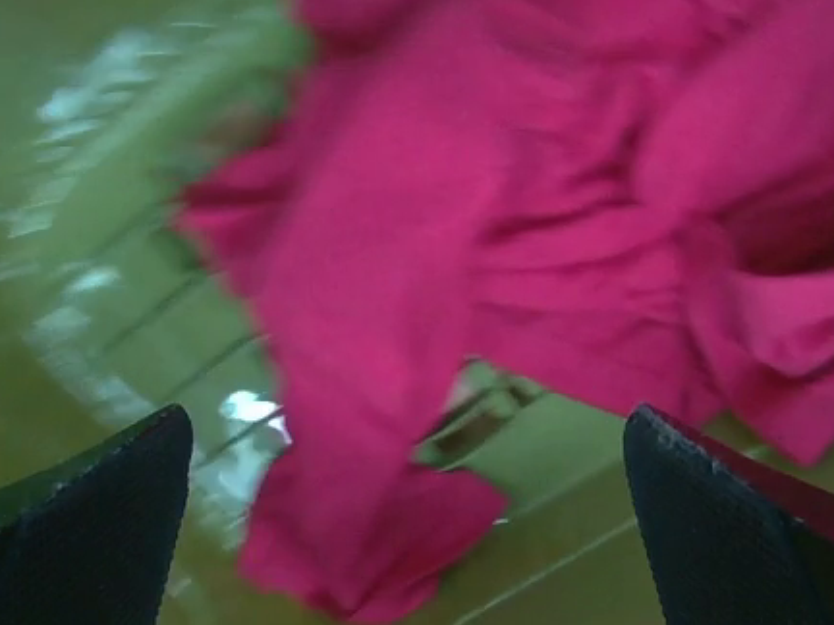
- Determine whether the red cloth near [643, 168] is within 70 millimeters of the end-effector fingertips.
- No.
